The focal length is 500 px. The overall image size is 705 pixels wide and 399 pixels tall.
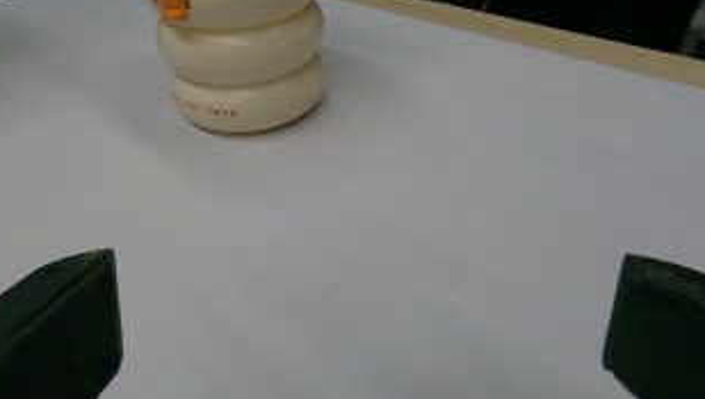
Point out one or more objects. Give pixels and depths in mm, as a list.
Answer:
- cup (236, 42): 270 mm

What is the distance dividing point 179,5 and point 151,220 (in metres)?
0.112

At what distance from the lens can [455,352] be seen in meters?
0.193

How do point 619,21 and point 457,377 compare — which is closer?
point 457,377

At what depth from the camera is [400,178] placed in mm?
276

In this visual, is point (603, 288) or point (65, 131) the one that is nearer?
point (603, 288)

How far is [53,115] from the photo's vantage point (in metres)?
0.336

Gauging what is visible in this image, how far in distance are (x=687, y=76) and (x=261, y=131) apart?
0.324m

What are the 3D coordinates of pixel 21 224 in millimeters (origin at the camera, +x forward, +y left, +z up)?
(249, 176, -13)

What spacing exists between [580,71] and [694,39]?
51.21 inches

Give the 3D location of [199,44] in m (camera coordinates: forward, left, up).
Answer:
(0.270, 0.084, 0.085)

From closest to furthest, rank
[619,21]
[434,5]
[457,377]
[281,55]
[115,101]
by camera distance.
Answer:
[457,377], [281,55], [115,101], [434,5], [619,21]

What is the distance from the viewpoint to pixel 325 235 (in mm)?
242

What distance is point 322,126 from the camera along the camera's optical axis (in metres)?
0.318

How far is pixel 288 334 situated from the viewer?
19.9 cm

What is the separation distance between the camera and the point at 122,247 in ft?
0.776

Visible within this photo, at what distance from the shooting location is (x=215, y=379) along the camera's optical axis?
7.19 inches

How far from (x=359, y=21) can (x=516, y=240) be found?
28.3 centimetres
